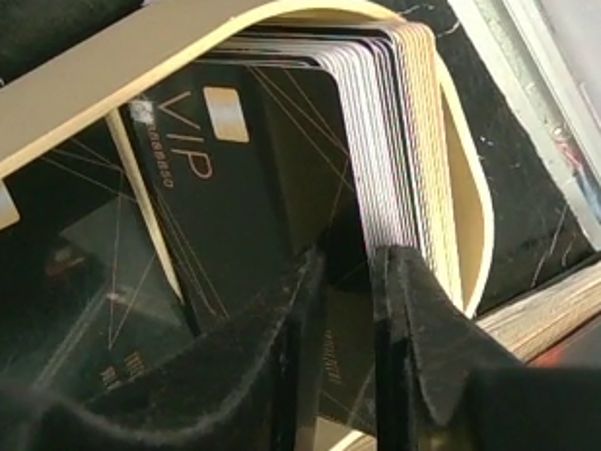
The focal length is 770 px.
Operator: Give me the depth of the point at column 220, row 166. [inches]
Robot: 6 inches
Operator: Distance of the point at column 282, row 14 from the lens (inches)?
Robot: 6 inches
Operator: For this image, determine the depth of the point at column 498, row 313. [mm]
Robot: 255 millimetres
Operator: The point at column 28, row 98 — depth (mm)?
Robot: 143 millimetres
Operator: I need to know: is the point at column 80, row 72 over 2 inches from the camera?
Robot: yes
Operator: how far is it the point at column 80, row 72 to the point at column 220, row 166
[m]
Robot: 0.03 metres
